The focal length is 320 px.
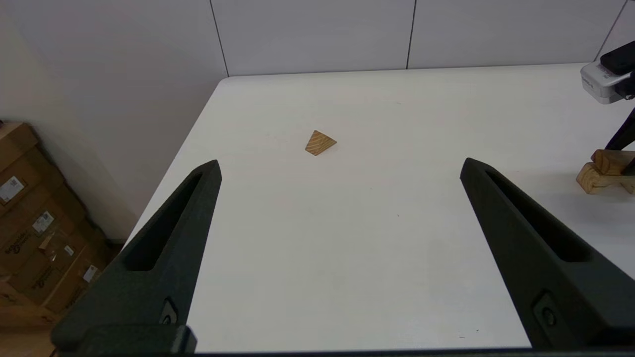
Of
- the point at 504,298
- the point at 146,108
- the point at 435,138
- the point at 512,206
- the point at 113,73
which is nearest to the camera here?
the point at 512,206

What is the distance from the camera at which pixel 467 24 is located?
64.5 centimetres

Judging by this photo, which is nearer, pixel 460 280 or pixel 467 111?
pixel 460 280

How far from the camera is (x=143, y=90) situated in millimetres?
736

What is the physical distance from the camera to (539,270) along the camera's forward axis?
0.08 metres

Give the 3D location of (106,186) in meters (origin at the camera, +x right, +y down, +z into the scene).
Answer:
(-0.685, 0.009, 1.010)

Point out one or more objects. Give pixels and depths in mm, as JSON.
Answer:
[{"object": "arched building block", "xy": [603, 178], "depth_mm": 383}]

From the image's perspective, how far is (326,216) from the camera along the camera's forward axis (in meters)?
0.39

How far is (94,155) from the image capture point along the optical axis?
3.034 ft

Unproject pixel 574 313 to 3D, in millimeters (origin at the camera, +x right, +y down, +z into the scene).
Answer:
(54, 28, 67)

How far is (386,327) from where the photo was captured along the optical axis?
0.29 meters

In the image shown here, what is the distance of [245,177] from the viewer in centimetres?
44.9

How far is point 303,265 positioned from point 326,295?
0.139 feet

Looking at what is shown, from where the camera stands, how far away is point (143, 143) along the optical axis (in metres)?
0.83

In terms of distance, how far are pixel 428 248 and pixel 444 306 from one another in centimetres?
6.7

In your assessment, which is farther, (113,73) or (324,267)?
(113,73)

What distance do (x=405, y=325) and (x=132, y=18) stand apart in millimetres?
732

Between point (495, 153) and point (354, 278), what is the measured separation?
301 mm
